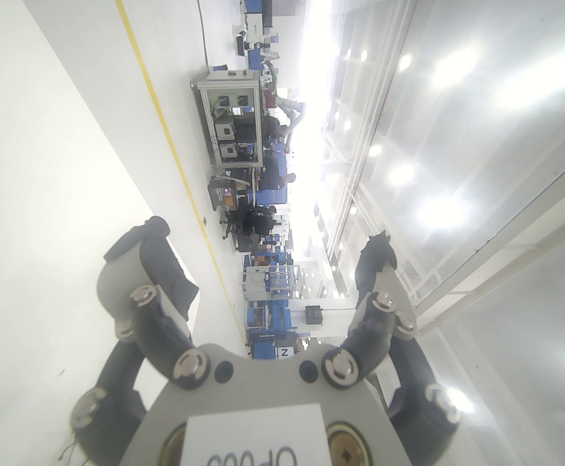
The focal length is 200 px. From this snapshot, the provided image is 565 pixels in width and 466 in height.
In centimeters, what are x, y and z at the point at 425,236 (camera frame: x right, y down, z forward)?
(276.0, 9.7, 353.8)

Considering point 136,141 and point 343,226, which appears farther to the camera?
point 343,226

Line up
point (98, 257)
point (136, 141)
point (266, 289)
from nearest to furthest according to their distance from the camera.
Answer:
point (98, 257)
point (136, 141)
point (266, 289)

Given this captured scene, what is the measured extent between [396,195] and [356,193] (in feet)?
4.131

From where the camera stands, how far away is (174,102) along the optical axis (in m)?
2.169

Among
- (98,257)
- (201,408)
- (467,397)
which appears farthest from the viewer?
(467,397)

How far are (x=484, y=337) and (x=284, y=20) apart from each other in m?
6.991

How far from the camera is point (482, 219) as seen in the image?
2642mm

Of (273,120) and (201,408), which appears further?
(273,120)

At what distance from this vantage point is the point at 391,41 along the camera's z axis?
3.502 m

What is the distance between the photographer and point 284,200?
165.63 inches

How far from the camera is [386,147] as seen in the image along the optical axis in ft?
13.333

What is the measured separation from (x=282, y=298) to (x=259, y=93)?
16.579 ft

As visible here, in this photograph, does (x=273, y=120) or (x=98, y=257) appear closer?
(x=98, y=257)

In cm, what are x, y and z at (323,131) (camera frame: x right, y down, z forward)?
(134.7, -259.0, 509.2)

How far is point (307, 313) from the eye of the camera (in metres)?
5.967

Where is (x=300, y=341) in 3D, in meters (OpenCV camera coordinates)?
(0.917, 3.466, 6.201)

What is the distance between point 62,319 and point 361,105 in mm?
5746

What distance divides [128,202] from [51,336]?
287 millimetres

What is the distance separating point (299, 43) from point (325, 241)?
4.972 metres

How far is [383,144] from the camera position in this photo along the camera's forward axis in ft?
13.498

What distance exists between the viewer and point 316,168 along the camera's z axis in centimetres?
528.1

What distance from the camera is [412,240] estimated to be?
383.9 centimetres
